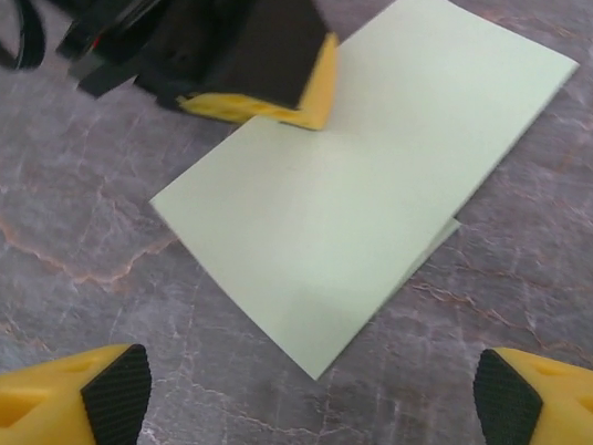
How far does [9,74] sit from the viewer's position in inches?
9.79

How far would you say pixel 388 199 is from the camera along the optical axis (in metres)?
0.20

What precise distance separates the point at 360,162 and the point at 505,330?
95 mm

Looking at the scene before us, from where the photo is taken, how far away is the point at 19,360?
185 mm

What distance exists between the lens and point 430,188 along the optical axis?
196 millimetres

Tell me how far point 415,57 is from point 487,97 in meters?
0.04

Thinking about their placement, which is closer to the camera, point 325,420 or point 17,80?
point 325,420

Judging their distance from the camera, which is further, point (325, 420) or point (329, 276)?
point (329, 276)

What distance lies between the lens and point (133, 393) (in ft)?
0.30

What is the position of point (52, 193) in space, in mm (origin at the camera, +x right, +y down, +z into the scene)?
(-120, -15, 215)

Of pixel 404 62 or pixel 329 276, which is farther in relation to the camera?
pixel 404 62

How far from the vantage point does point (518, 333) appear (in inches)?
6.71

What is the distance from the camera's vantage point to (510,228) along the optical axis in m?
0.19

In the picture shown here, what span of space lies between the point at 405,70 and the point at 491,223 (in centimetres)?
9.2

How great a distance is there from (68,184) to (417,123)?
6.91 inches

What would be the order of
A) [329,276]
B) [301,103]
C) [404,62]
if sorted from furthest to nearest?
1. [404,62]
2. [329,276]
3. [301,103]

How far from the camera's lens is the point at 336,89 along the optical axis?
0.724 feet

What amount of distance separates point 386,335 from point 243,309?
2.35 inches

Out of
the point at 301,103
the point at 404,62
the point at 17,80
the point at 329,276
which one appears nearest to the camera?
the point at 301,103

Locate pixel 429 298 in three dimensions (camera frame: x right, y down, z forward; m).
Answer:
(0.055, 0.031, 0.179)

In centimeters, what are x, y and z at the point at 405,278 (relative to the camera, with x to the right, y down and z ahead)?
(4.6, 2.3, 18.3)

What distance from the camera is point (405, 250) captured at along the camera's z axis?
0.613 ft

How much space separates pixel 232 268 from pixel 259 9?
0.343ft
